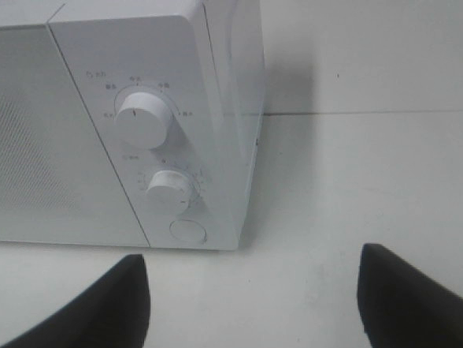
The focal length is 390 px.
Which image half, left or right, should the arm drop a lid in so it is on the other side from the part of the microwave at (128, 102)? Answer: Right
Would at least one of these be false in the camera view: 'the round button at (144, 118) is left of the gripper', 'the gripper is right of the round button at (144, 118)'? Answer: No
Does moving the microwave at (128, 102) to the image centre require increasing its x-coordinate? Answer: Yes
